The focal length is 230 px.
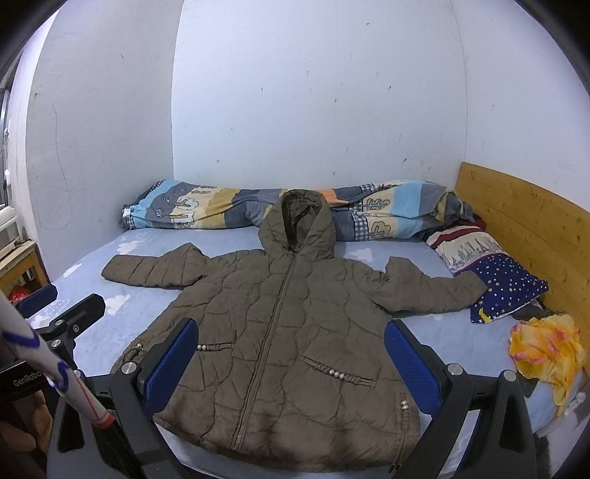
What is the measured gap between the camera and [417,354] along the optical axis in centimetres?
7.5

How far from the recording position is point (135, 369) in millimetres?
63

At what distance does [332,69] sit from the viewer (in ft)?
3.17

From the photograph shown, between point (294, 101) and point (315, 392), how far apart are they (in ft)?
4.46

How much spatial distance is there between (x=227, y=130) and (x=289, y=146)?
40.9cm

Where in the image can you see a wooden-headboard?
[516,214]

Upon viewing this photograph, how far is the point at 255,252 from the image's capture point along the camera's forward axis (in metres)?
0.74

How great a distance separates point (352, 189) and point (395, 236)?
309mm

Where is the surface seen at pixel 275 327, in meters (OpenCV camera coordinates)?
(-0.032, 0.144, 0.441)

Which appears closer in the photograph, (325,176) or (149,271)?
(149,271)

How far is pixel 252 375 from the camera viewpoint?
336 millimetres

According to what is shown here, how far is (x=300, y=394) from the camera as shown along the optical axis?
0.999ft

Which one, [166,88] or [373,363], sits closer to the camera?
[373,363]

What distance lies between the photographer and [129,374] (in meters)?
0.06

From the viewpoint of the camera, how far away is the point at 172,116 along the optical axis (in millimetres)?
1194

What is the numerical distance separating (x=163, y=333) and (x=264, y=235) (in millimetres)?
461

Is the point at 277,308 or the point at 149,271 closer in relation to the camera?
the point at 277,308

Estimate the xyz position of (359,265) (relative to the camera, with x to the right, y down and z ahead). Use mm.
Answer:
(205, 32, 663)
